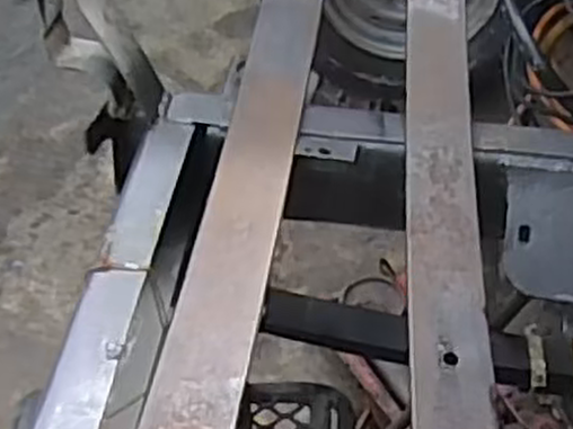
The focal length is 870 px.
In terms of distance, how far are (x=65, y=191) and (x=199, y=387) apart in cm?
142.3

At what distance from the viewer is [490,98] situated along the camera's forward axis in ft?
5.340

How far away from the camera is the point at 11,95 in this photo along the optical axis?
2.219 m

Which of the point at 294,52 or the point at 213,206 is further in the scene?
the point at 294,52

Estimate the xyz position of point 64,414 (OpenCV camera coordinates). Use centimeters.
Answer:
(-14.6, 13.4, 63.1)

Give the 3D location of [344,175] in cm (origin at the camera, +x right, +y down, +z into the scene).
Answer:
(5.9, -4.0, 87.6)

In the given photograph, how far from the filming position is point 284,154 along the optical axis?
841 millimetres

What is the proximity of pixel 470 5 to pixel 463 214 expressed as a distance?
2.975 feet

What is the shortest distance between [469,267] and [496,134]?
0.182m

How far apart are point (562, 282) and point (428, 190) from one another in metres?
0.166

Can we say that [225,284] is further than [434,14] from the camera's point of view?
No

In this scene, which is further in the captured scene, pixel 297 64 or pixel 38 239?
pixel 38 239

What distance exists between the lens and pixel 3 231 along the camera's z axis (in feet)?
6.401

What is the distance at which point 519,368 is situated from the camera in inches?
43.09

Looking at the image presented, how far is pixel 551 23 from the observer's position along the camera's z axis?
1.450 metres

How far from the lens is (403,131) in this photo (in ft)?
2.886

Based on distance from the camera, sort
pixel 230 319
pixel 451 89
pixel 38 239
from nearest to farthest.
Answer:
1. pixel 230 319
2. pixel 451 89
3. pixel 38 239

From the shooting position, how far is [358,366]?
5.060 feet

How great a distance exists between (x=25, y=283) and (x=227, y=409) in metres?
1.279

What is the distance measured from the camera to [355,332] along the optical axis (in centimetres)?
112.9

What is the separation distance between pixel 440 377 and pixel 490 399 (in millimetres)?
41

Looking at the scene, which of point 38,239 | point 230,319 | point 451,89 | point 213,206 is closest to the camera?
point 230,319

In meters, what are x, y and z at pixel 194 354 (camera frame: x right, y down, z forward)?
(-0.067, 0.105, 0.691)
